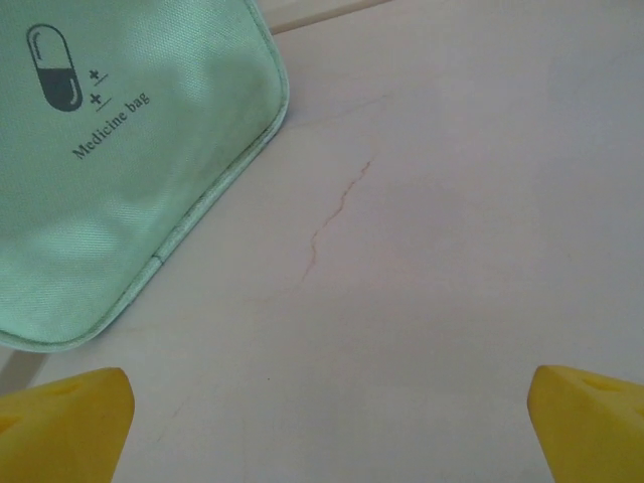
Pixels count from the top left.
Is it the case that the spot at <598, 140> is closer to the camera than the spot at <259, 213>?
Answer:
yep
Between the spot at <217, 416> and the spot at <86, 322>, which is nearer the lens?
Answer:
The spot at <217, 416> is closer.
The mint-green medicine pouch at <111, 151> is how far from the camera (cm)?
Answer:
Its depth is about 22.5 cm.
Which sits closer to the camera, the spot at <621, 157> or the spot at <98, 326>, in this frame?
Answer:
The spot at <621, 157> is nearer.
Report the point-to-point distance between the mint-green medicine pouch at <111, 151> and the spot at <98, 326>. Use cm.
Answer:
Best guess: 11.2 cm.
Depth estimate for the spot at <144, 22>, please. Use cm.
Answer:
Roughly 21.8 cm from the viewpoint.
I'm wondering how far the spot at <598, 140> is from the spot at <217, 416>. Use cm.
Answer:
That's roughly 24.1 cm.
